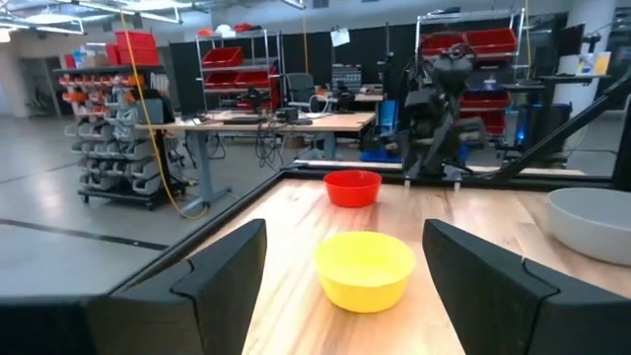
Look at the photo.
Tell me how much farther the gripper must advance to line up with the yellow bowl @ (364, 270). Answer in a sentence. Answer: Depth-wise, along the approach, the yellow bowl @ (364, 270) lies in front of the fingers by 9.6in.
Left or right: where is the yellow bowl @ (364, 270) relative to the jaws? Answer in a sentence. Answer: The yellow bowl @ (364, 270) lies to the gripper's right.
